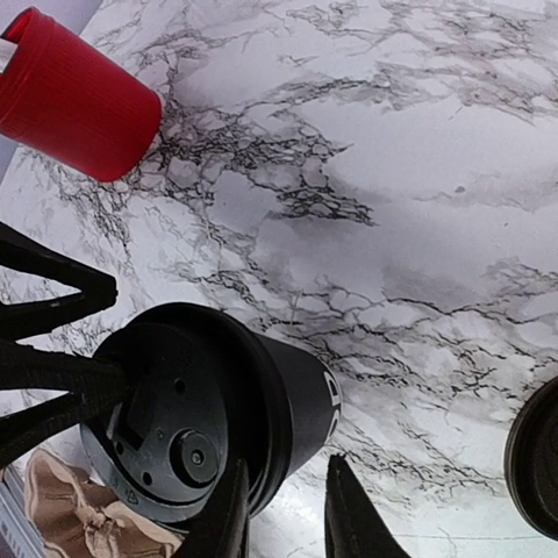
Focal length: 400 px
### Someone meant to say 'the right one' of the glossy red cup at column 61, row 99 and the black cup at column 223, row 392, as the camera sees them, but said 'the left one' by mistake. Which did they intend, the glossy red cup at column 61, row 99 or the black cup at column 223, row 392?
the black cup

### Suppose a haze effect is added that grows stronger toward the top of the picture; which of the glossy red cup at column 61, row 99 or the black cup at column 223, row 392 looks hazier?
the glossy red cup

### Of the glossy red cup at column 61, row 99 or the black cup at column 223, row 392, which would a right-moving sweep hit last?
the black cup

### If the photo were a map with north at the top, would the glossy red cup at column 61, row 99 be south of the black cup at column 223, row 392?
no

